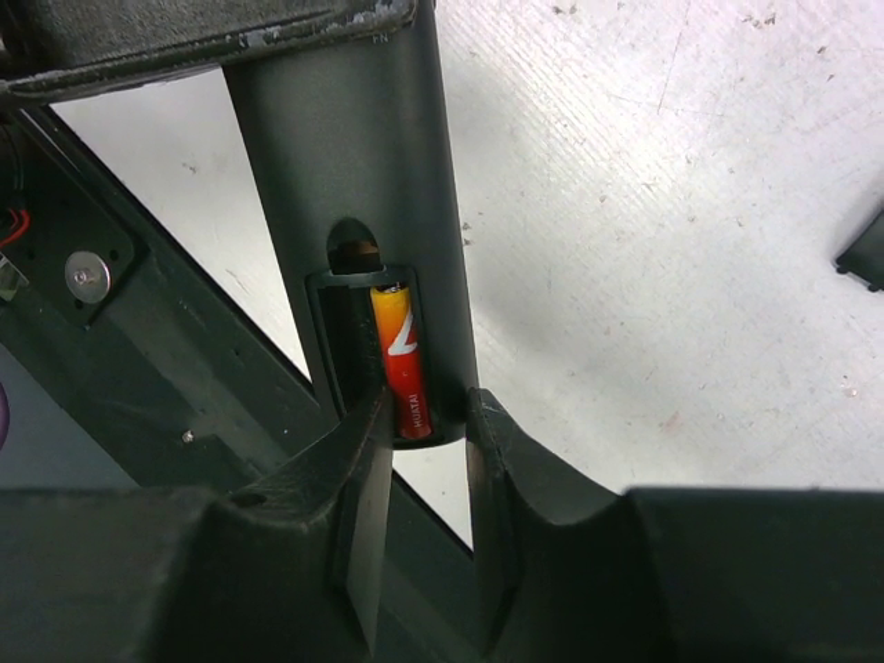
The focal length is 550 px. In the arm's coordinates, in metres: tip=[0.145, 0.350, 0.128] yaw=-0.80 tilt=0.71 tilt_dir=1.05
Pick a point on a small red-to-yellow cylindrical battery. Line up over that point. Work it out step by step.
Small red-to-yellow cylindrical battery: at (391, 303)
Going straight down, the gripper lands at: (428, 398)
Offset right in the image ≈ -0.006 m
Offset up in the image ≈ 0.028 m
Image right, in the arm's axes = (cos(yaw), sin(yaw)) = (cos(-0.80), sin(-0.80)) = (0.697, -0.717)
Image up, in the arm's axes = (-sin(yaw), cos(yaw)) = (0.717, 0.697)
Move = offset right × image right + offset up × image up = -0.006 × (0.697, -0.717) + 0.028 × (0.717, 0.697) = (0.016, 0.024) m
Goal = tip + move = (0.145, 0.350) + (0.016, 0.024) = (0.161, 0.374) m
Distance to move = √(0.016² + 0.024²) = 0.029 m
Already lined up (within 0.02 m)? 0.029 ≥ 0.02, so no
